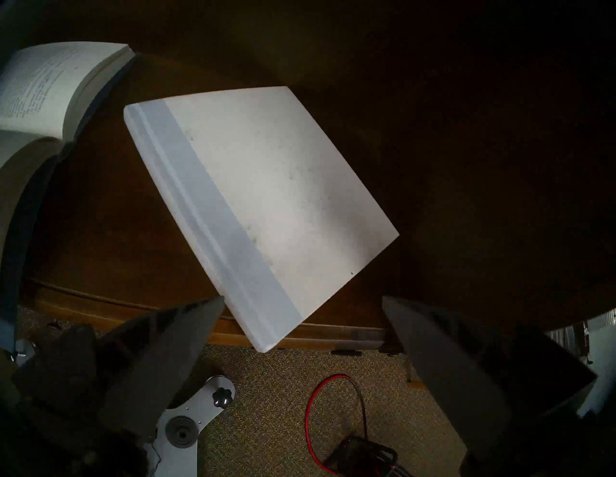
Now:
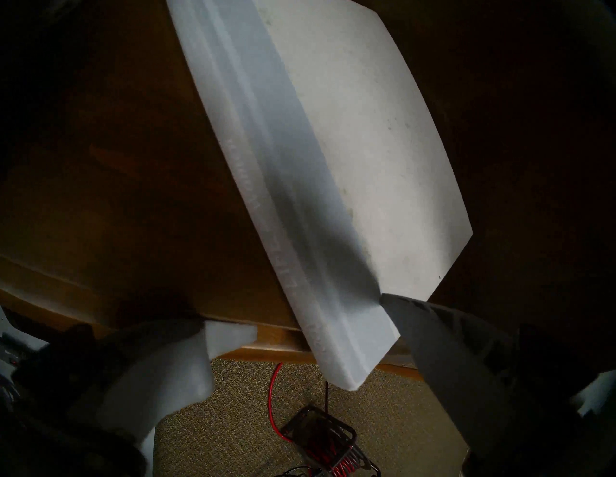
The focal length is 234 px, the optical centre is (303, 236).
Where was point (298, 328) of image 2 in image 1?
[232, 316]
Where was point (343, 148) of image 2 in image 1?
[246, 202]
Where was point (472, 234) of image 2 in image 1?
[398, 235]
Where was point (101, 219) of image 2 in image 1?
[115, 266]
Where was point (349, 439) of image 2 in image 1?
[391, 459]
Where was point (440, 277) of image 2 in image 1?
[353, 273]
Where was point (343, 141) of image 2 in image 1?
[246, 197]
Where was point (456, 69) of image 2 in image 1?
[366, 104]
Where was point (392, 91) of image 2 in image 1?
[294, 149]
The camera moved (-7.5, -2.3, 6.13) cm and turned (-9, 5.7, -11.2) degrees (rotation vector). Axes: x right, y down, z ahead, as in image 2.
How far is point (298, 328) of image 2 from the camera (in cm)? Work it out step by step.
In image 1: (232, 316)
Lens distortion: small
With the camera's turn undone = (232, 316) rotated by (9, -5.7, 11.2) degrees = (198, 262)
Parallax in x = 198 - 298 = -100 px
Pixels from centre = 198 - 303 = -105 px
Depth = (focal length · move right - pixels from centre · move ahead) / parallax = (234 · (-7.5) - (-105) · 6.13) / (-100) = (-1755 - (-643.65)) / (-100) = -1111.35 / (-100) = 11.1 cm
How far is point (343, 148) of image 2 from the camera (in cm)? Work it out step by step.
In image 1: (246, 202)
Lens distortion: small
With the camera's turn undone = (246, 202) rotated by (9, -5.7, 11.2) degrees = (230, 148)
Parallax in x = 230 - 343 = -113 px
Pixels from centre = 230 - 303 = -73 px
Depth = (focal length · move right - pixels from centre · move ahead) / parallax = (234 · (-7.5) - (-73) · 6.13) / (-113) = (-1755 - (-447.49)) / (-113) = -1307.51 / (-113) = 11.6 cm
